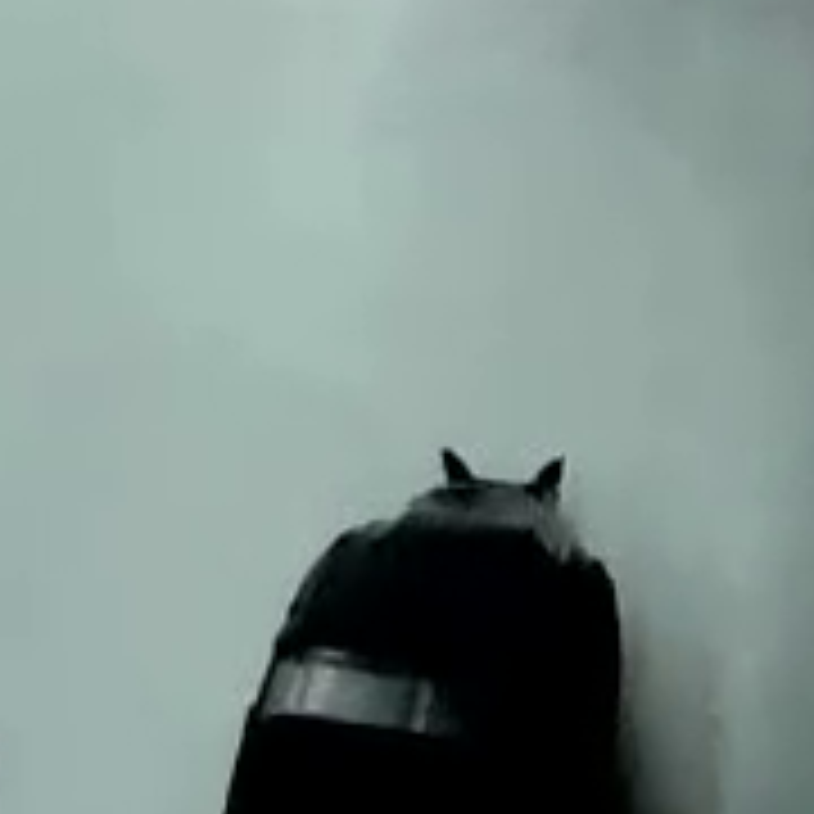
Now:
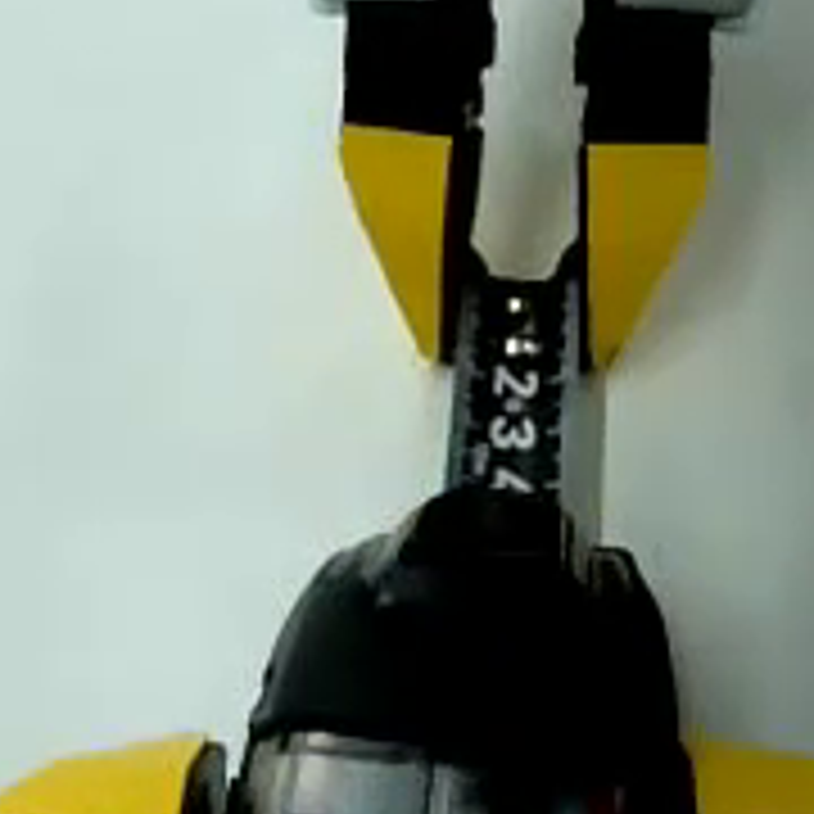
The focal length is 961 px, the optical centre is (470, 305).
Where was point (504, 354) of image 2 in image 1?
moved
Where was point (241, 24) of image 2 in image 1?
[289, 83]
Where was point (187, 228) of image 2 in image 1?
[229, 265]
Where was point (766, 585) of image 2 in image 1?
[734, 618]
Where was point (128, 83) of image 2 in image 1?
[181, 129]
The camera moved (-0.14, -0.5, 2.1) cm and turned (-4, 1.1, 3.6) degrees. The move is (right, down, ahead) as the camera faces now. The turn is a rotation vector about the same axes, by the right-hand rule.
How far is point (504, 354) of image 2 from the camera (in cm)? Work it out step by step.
Match in image 1: it moved, so can't triangulate
Depth by eye ≈ 18.8 cm
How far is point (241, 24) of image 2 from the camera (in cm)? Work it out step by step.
Match in image 1: (289, 83)
Lens distortion: too large to triangulate
Depth by eye ≈ 25.2 cm
